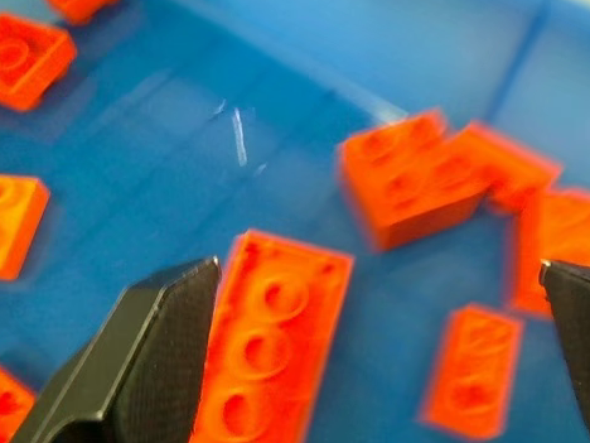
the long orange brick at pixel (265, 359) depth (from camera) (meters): 0.14
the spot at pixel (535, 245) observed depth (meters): 0.15
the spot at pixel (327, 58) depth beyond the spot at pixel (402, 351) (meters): 0.07
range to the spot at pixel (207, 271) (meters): 0.09
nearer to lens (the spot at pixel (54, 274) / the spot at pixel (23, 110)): spot at pixel (54, 274)
